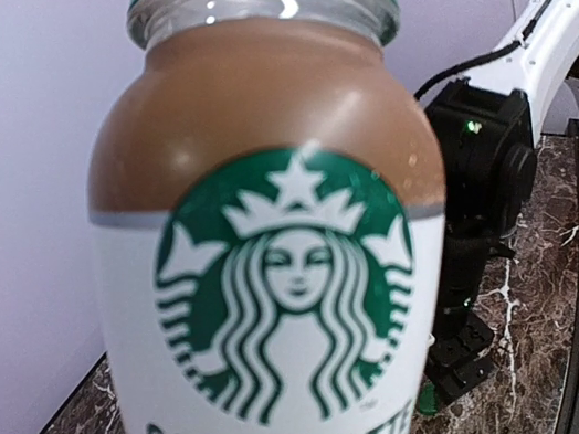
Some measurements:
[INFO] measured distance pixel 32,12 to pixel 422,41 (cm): 80
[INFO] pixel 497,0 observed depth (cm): 62
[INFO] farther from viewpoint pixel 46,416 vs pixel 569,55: pixel 46,416
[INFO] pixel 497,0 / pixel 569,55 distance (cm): 53
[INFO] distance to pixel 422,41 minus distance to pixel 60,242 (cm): 21
